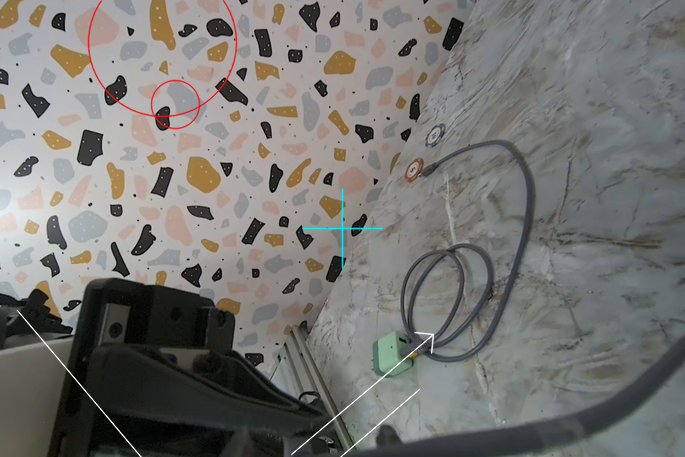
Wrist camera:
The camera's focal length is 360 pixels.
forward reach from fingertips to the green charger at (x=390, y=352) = 27 cm
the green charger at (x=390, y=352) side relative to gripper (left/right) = Right
